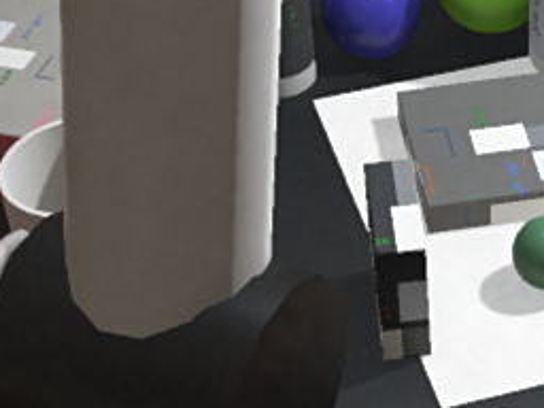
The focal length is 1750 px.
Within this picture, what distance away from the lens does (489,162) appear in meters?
1.049

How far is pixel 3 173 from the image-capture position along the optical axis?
94.7 cm

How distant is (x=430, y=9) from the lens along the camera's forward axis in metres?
1.220

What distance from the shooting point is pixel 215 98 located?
0.635 meters

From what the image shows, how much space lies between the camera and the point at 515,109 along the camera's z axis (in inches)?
42.79

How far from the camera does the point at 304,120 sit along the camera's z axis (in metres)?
1.136

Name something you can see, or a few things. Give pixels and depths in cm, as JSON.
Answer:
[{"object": "ball", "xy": [370, 7], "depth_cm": 113.4}]

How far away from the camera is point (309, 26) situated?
44.88 inches
